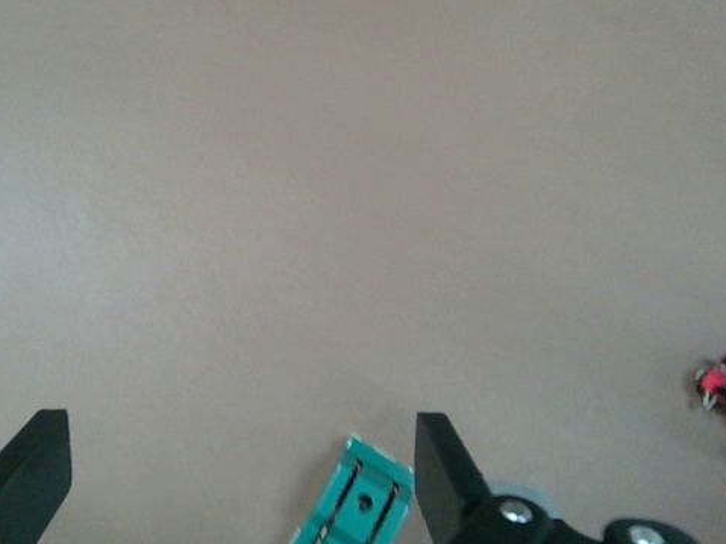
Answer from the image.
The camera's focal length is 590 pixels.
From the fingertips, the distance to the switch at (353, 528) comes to 6.6 inches.
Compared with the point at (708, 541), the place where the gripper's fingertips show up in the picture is higher.
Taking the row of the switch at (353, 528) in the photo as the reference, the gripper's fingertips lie above it.
